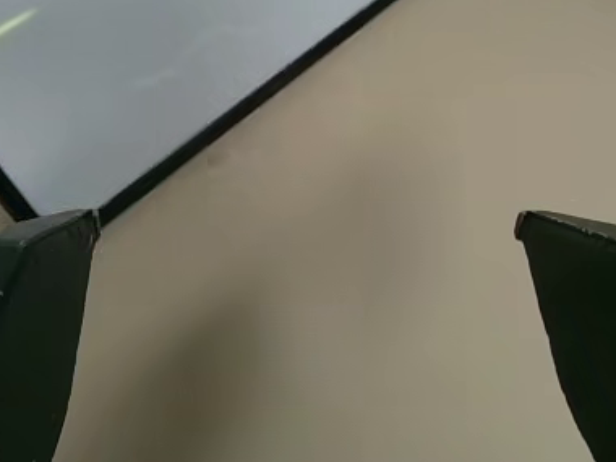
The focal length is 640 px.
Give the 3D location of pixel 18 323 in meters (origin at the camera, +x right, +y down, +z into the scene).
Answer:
(-0.032, 0.010, 0.068)

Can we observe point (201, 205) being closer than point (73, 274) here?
No

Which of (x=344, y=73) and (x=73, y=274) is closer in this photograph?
(x=73, y=274)

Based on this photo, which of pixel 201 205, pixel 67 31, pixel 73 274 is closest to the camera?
pixel 73 274

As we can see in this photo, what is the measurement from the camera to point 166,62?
14.9 cm

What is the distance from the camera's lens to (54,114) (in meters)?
0.136

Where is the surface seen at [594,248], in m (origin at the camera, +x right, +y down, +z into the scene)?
(0.037, 0.002, 0.086)

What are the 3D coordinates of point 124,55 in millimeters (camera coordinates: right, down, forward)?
(-43, -41, 143)

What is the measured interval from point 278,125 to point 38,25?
6.9cm

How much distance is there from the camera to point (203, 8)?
0.152m

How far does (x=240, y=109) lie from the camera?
16.3 centimetres

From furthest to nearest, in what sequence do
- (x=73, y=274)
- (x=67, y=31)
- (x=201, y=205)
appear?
(x=201, y=205), (x=67, y=31), (x=73, y=274)

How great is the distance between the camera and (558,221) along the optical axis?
0.097 meters

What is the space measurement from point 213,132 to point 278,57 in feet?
0.090

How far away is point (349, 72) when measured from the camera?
18.7cm

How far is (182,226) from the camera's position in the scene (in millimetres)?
162

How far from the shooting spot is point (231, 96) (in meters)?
0.160

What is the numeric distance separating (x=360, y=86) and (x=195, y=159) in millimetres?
55

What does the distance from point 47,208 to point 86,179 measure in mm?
11

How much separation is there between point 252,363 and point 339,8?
0.099 m

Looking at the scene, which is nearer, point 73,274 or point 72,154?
point 73,274

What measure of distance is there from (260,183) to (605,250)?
0.102 m

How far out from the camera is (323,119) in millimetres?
181
